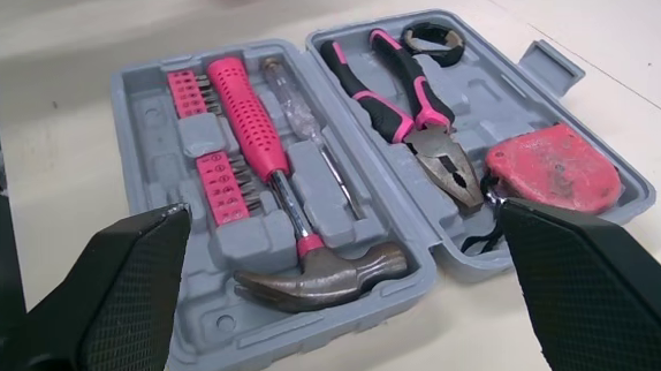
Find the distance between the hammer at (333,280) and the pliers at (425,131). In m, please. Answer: 0.109 metres.
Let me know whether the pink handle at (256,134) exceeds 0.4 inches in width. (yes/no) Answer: Yes.
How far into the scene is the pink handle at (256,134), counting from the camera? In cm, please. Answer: 24.9 centimetres.
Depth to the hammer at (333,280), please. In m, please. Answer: 0.195 metres.
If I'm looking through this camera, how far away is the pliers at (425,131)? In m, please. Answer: 0.257 metres.
